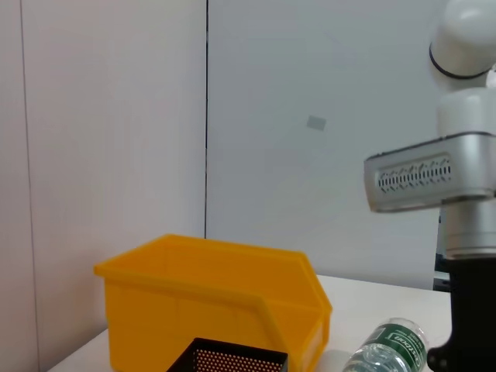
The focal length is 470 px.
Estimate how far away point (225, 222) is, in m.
0.869
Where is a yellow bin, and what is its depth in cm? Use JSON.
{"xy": [210, 303], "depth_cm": 43.5}
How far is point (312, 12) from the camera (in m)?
0.770
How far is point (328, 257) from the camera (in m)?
0.824
